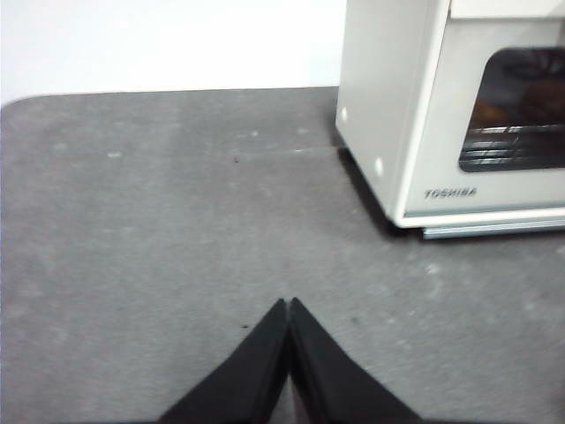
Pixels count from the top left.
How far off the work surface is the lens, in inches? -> It's 8.3 inches up.
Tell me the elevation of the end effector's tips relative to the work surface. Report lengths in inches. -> The tips are 4.6 inches up.
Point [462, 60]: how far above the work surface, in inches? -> Its height is 6.0 inches.
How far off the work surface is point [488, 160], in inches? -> Its height is 3.2 inches.
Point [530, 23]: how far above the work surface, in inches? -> It's 6.9 inches up.
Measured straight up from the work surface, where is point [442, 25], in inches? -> It's 6.8 inches up.
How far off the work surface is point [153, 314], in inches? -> Its height is 0.0 inches.
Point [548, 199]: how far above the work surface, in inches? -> Its height is 1.7 inches.
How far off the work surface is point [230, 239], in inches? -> It's 0.0 inches up.
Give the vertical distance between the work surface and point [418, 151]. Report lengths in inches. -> Its height is 3.6 inches.
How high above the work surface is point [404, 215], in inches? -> Its height is 1.4 inches.
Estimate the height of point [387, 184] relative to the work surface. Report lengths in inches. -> Its height is 2.1 inches.
